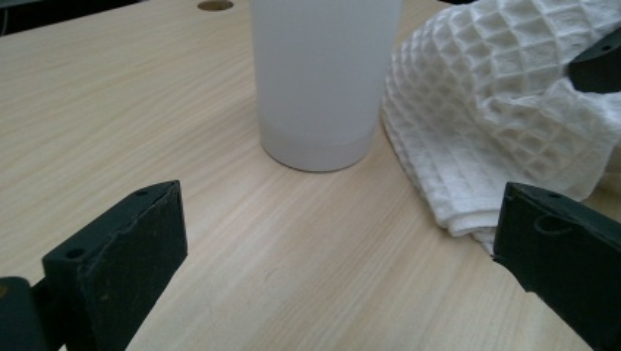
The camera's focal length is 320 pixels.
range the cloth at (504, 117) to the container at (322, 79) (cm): 10.1
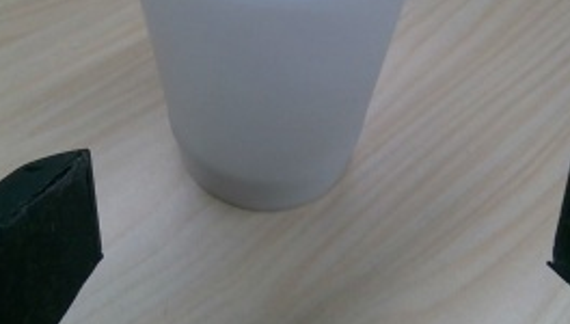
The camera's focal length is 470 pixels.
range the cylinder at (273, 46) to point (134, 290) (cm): 11.9
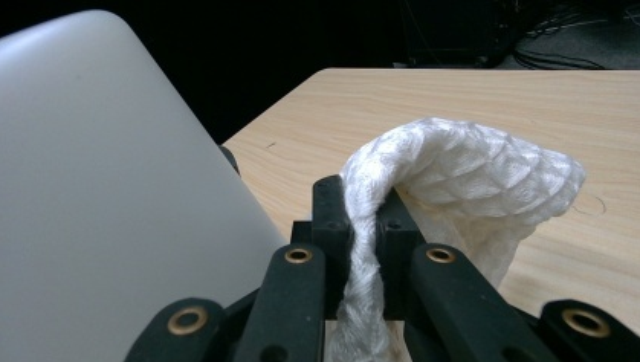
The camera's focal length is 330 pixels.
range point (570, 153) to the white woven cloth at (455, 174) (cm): 24.1
